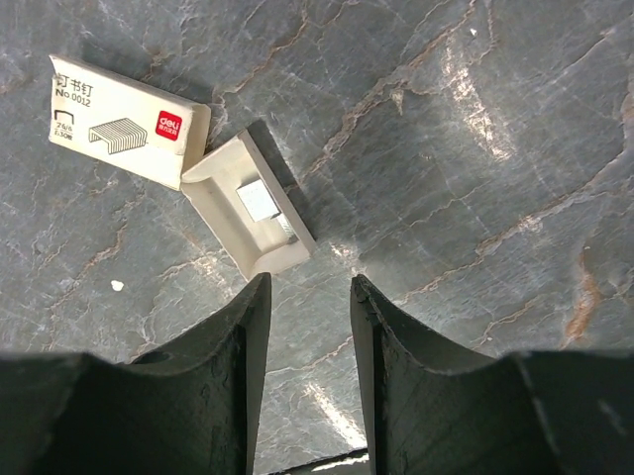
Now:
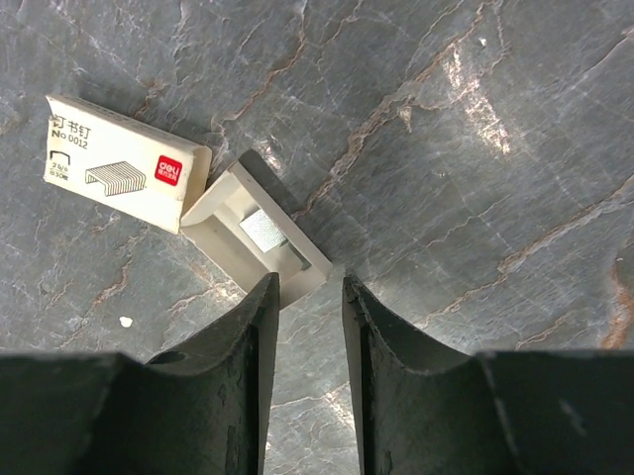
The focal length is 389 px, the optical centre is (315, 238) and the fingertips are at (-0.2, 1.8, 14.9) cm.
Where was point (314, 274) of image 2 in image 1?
[301, 248]
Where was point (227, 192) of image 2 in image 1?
[230, 158]
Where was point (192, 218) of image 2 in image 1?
[192, 176]
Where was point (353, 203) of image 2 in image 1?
[343, 180]
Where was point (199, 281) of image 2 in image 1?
[191, 249]
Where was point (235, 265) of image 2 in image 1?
[225, 229]
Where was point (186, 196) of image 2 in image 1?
[186, 152]
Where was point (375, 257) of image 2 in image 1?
[361, 234]
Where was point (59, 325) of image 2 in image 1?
[51, 286]
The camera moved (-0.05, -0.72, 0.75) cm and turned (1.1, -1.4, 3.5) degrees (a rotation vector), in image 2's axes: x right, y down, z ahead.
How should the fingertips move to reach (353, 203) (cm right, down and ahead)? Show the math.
Same point in image 1: (343, 180)
Lens distortion: small
With the camera's turn undone = (343, 180) rotated by (-1.1, 1.4, -3.5) degrees = (349, 186)
Disparity in y = 186 - 203 = -17 px
Pixels from centre = 186 - 238 = -52 px
Depth = (focal length * move down - pixels from centre * move ahead) / disparity = (389 * (-0.72) - (-52) * 0.75) / (-17) = (-280.08 - (-39)) / (-17) = -241.08 / (-17) = 14.2 cm
Right of the camera = (x - centre x) * depth / focal length = (353 - 315) * 14.2 / 389 = 1.4 cm
Down from the camera = (y - centre y) * depth / focal length = (203 - 238) * 14.2 / 389 = -1.3 cm
From the fingertips = (right, down, depth) - fingertips = (1.4, -1.3, 14.2) - (-0.2, 1.8, 14.9) = (1.6, -3.1, -0.7) cm
Would closing now pinch that exact spot? no
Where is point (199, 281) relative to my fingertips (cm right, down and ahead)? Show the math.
Same point in image 1: (191, 249)
Lens distortion: small
With the camera's turn undone = (191, 249) rotated by (-1.1, 1.4, -3.5) degrees = (202, 264)
Disparity in y = 264 - 281 = -17 px
Pixels from centre = 264 - 238 = 26 px
Depth = (focal length * move down - pixels from centre * move ahead) / disparity = (389 * (-0.72) - 26 * 0.75) / (-17) = (-280.08 - 19.5) / (-17) = -299.58 / (-17) = 17.6 cm
Right of the camera = (x - centre x) * depth / focal length = (199 - 315) * 17.6 / 389 = -5.2 cm
Down from the camera = (y - centre y) * depth / focal length = (281 - 238) * 17.6 / 389 = 1.9 cm
From the fingertips = (right, down, depth) - fingertips = (-5.2, 1.9, 17.6) - (-0.2, 1.8, 14.9) = (-5.0, 0.1, 2.7) cm
Would closing now pinch that exact spot? no
